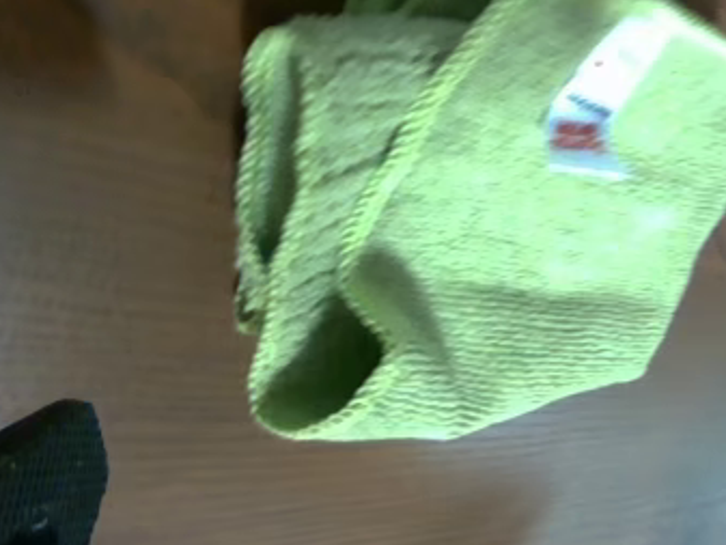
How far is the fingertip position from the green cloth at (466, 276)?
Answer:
0.08 m
